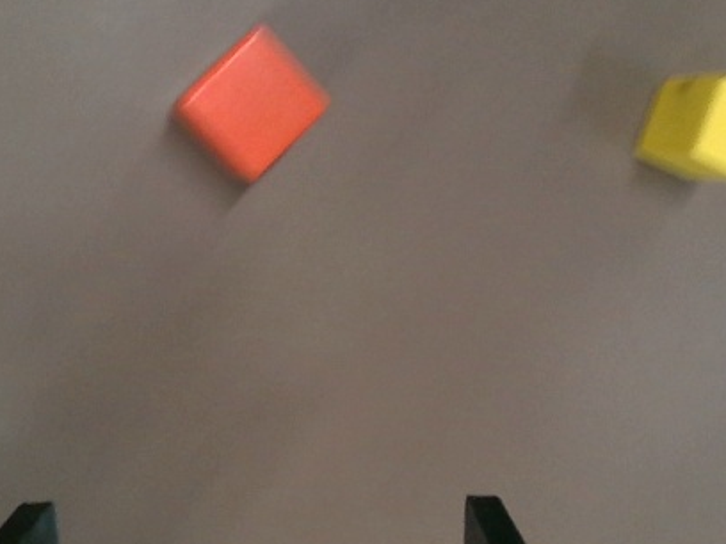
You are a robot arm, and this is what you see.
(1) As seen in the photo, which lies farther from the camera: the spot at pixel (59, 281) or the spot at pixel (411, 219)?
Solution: The spot at pixel (411, 219).
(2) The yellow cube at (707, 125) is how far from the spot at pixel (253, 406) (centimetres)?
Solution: 30.0 centimeters.
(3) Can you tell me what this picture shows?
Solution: A slightly blurry view down at a red-orange block and a yellow block on a plain greyish-brown surface, with two dark gripper tips at the bottom edge.
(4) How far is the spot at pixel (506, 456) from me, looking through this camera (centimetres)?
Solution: 45.5 centimeters.
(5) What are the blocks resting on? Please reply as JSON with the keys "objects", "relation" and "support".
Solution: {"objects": "blocks", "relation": "on", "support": "plain flat surface"}
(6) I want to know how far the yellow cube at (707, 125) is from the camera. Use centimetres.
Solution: 39.9 centimeters.
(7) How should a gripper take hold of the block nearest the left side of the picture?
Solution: Line the jaws up with two opposite flat sides, since it sits at an angle, and close them gently.
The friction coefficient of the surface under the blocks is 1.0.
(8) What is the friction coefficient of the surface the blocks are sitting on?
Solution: The surface's friction coefficient is 1.0.
